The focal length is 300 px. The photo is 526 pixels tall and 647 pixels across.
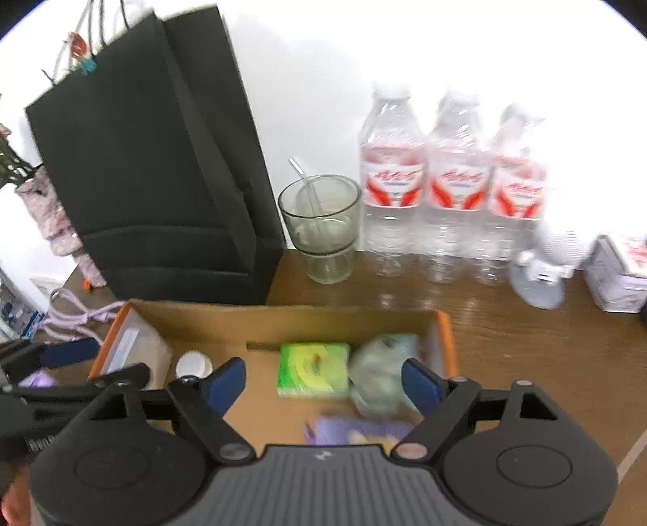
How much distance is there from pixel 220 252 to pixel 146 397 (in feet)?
0.710

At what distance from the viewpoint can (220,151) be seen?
0.223 metres

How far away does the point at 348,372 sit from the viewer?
262 mm

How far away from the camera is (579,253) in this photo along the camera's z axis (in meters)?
0.230

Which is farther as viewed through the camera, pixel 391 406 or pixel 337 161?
pixel 337 161

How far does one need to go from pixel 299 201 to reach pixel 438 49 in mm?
220

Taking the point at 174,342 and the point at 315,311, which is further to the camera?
the point at 174,342

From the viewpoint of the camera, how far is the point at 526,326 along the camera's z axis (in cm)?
28.6

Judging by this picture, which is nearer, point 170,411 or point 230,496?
point 230,496

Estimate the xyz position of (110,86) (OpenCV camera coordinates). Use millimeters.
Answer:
(-176, -168, 155)

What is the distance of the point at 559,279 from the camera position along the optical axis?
288mm

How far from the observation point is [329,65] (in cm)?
21.8

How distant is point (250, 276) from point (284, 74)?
0.207 m

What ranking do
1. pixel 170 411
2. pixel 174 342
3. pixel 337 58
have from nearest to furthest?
1. pixel 170 411
2. pixel 337 58
3. pixel 174 342

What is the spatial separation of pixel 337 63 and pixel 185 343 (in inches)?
13.19

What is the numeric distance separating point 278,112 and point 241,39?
0.092 meters

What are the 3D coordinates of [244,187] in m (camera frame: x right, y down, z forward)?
(-0.078, -0.101, 0.273)

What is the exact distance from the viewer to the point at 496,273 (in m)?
0.333

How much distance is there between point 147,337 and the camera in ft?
0.866

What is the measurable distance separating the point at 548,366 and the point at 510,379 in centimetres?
5.4

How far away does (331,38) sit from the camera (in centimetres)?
19.6

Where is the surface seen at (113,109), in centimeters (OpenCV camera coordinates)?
(-17.8, -15.3, 17.1)

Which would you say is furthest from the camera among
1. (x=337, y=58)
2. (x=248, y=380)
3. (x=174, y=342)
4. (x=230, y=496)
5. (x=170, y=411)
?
(x=174, y=342)
